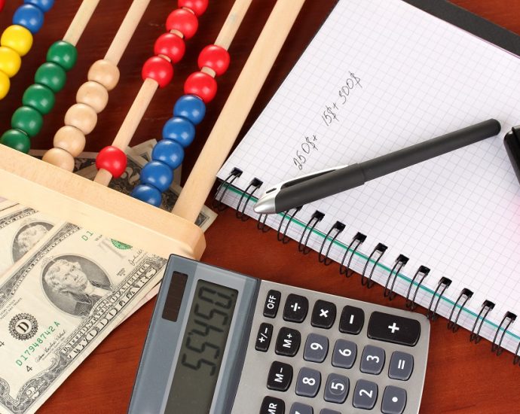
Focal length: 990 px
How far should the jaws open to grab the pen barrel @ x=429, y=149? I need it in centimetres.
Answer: Close to 0.8 cm.
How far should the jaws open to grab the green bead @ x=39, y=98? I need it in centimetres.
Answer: Close to 1.7 cm.
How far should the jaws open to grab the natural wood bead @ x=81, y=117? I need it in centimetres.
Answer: Close to 1.6 cm.
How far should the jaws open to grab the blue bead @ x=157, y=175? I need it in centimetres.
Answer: Close to 1.6 cm.
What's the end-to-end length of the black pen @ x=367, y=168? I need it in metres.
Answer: I'd say 0.129 m.
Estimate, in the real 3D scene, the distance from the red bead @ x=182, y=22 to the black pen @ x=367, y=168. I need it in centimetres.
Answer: I'd say 13.1 cm.
